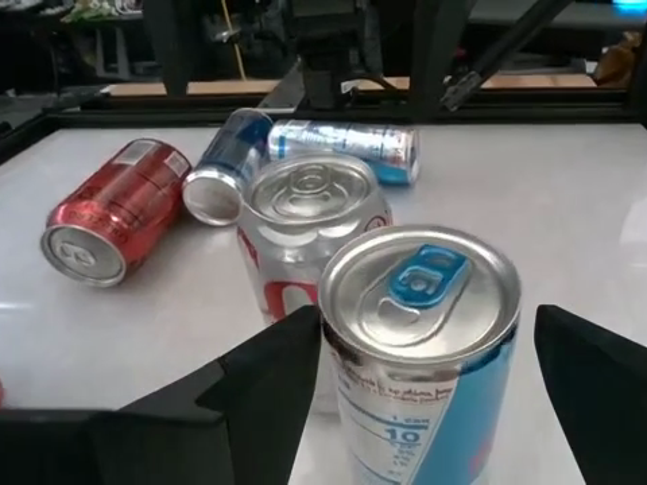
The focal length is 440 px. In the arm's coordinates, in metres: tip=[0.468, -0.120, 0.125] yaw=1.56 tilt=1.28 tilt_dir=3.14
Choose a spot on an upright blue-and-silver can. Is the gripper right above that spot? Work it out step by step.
Upright blue-and-silver can: at (414, 342)
Spot straight below the gripper: (425, 323)
Offset right in the picture ≈ -0.004 m
Offset up in the picture ≈ -0.013 m
Picture right, in the arm's axes = (cos(yaw), sin(yaw)) = (cos(1.56), sin(1.56)) = (0.011, 1.000)
Picture up, in the arm's axes = (-sin(yaw), cos(yaw)) = (-1.000, 0.011)
Move = offset right × picture right + offset up × picture up = -0.004 × (0.011, 1.000) + (-0.013) × (-1.000, 0.011) = (0.013, -0.004) m
New position = tip + move = (0.468, -0.120) + (0.013, -0.004) = (0.481, -0.124) m
Distance to move = √(0.013² + (-0.004)²) = 0.014 m
Lined up (within 0.02 m)? 0.014 < 0.02, so yes
